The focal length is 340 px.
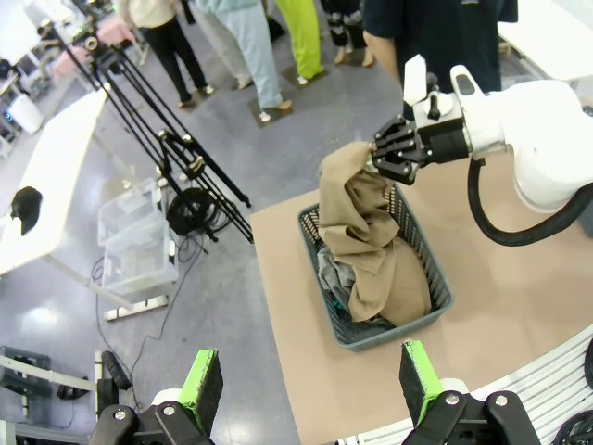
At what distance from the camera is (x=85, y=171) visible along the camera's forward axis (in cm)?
260.0

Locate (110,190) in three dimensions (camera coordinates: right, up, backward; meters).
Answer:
(-1.434, 0.288, -2.360)

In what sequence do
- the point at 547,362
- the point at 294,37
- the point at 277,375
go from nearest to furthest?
the point at 547,362 < the point at 277,375 < the point at 294,37

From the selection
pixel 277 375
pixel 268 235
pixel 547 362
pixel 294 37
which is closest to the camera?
pixel 547 362

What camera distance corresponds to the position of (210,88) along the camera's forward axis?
2.52m

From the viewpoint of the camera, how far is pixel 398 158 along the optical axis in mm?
446

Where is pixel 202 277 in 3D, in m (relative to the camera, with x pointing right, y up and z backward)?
(-0.498, -0.273, -1.775)

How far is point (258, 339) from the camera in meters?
1.54

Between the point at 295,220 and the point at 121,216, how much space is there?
154.7 cm

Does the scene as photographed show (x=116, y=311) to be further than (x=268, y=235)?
Yes

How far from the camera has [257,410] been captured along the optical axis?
138.3cm

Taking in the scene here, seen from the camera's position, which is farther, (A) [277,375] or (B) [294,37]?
(B) [294,37]

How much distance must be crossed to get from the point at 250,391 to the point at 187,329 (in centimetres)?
48.1

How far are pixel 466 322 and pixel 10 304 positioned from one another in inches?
127.61

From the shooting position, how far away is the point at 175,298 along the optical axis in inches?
69.45

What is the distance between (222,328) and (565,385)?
147.5cm

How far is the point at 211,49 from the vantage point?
285.1 centimetres

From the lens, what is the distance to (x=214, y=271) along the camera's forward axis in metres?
1.77

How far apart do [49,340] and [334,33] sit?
3.03 metres

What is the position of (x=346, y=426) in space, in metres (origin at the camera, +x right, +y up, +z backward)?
(0.101, -0.388, -0.573)

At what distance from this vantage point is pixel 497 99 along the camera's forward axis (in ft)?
1.08

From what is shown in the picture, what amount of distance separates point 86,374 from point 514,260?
7.297 ft

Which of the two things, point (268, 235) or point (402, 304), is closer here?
point (402, 304)
